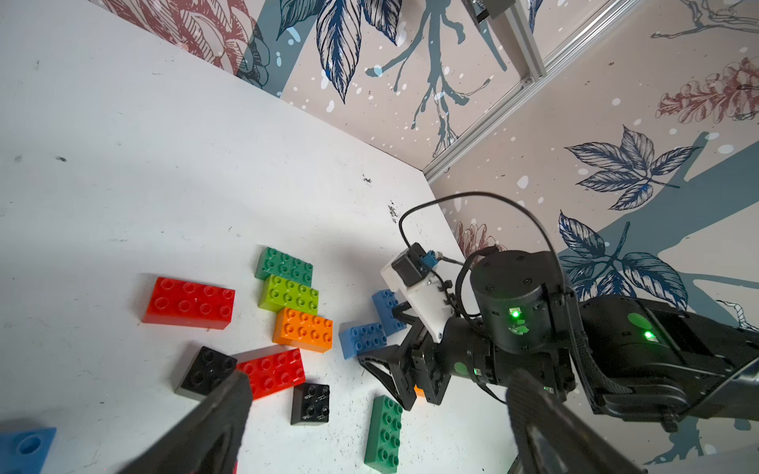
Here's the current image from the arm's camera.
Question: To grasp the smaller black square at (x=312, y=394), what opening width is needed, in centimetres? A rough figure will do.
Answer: Something like 4 cm.

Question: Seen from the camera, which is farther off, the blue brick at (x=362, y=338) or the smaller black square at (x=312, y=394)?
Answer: the blue brick

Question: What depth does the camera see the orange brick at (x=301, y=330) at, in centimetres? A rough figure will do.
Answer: Roughly 29 cm from the viewpoint.

